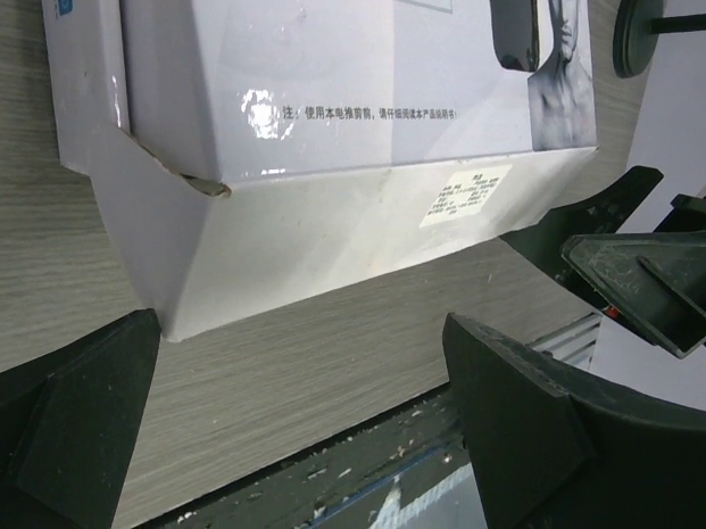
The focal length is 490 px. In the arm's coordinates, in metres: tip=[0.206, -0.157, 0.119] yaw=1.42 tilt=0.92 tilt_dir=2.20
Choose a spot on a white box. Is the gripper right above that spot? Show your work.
White box: pixel (270, 204)
Spot straight below the gripper: (263, 303)
Offset right in the image ≈ -0.010 m
Offset up in the image ≈ 0.036 m
Image right, in the arm's axes = (cos(yaw), sin(yaw)) = (cos(1.42), sin(1.42)) = (0.150, 0.989)
Image up, in the arm's axes = (-sin(yaw), cos(yaw)) = (-0.989, 0.150)
Move = offset right × image right + offset up × image up = -0.010 × (0.150, 0.989) + 0.036 × (-0.989, 0.150) = (-0.037, -0.004) m
Target = tip + move = (0.206, -0.157) + (-0.037, -0.004) = (0.169, -0.161) m
Length of the move = √((-0.037)² + (-0.004)²) = 0.037 m
Lined up (within 0.02 m)? 0.037 ≥ 0.02, so no
